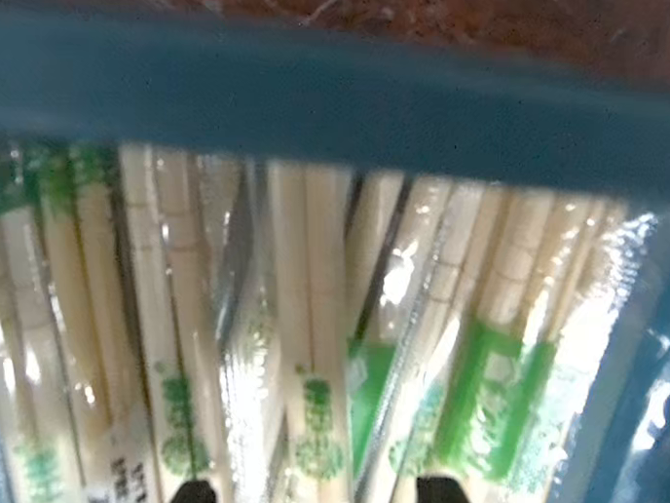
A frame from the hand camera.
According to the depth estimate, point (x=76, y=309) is 9.3 centimeters from the camera.
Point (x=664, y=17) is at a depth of 9.8 centimeters.
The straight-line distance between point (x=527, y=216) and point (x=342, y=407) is 4.1 centimeters.
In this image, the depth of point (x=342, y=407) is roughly 11.0 centimeters.
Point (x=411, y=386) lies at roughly 11.1 centimeters from the camera.
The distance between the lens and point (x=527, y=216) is 9.9 centimeters.
